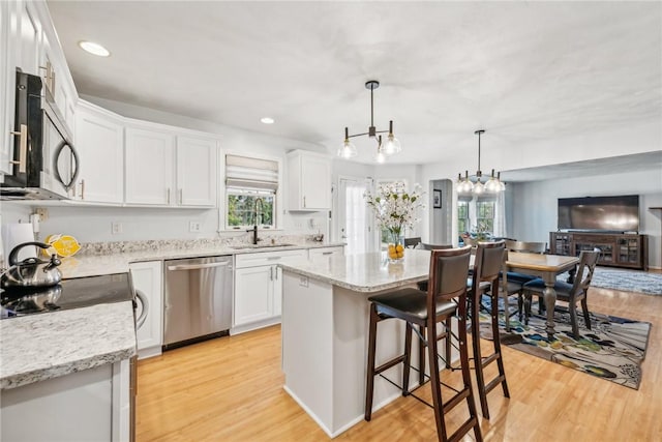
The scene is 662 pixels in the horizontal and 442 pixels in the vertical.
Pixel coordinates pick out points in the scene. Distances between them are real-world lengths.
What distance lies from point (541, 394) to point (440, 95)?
2.59 meters

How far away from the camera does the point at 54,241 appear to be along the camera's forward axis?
2.35 metres

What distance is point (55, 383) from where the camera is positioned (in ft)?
2.49

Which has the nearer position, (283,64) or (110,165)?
(283,64)

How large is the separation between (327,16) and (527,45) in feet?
4.53

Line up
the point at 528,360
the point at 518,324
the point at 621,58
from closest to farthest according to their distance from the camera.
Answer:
the point at 621,58
the point at 528,360
the point at 518,324

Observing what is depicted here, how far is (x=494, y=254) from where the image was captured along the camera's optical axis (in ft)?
6.07

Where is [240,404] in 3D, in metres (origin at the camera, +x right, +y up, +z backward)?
(-0.62, -1.25, -2.01)

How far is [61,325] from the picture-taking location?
1.01 m

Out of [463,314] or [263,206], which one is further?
[263,206]

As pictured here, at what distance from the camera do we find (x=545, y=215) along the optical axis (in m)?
8.56

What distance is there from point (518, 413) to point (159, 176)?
11.8 ft

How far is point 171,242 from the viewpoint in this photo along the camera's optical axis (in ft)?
10.8

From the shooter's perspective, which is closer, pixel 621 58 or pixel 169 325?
pixel 621 58

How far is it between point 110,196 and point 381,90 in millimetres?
2667

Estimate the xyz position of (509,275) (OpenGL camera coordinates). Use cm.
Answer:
(224, -69, -369)

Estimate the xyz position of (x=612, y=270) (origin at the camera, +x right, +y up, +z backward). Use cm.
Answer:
(658, -116, -687)

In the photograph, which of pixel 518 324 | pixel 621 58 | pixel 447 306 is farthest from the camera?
pixel 518 324

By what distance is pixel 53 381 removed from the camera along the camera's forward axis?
0.76m

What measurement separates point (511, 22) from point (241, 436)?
293 centimetres

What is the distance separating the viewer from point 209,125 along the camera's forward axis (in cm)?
358

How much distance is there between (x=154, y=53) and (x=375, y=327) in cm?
243

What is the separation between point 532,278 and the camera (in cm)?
360
